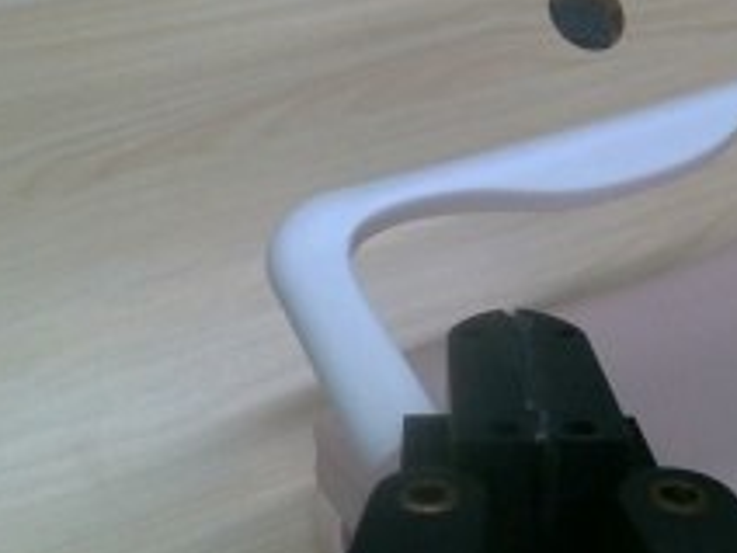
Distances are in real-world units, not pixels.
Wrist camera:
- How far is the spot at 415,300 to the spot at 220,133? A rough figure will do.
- 5in.
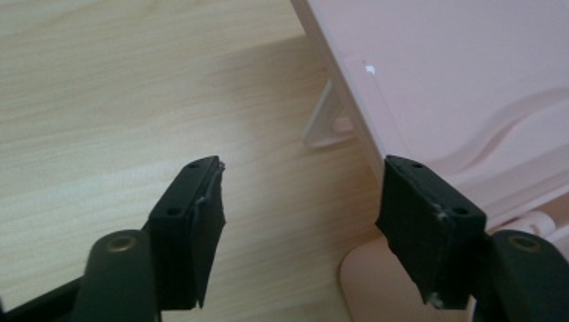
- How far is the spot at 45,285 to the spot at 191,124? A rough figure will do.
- 5in.
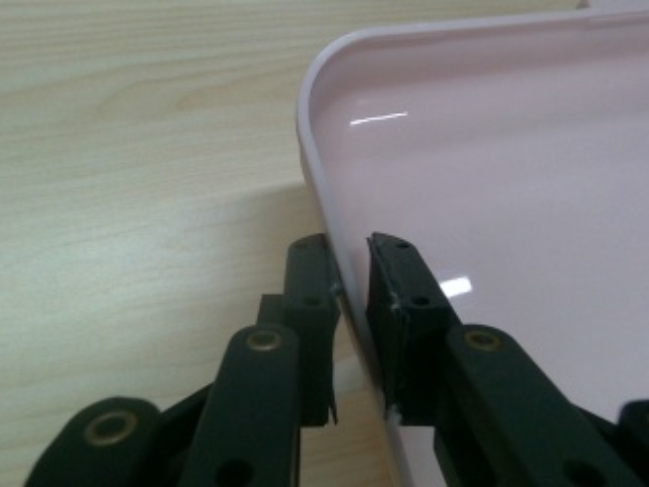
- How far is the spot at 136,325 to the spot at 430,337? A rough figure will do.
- 5in.
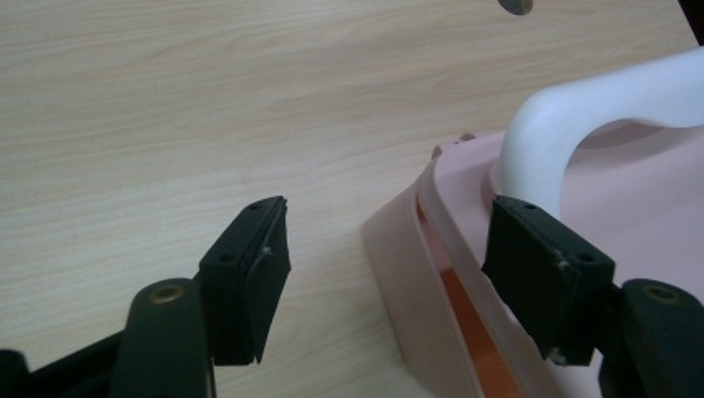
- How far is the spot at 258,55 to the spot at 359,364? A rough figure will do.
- 11in.
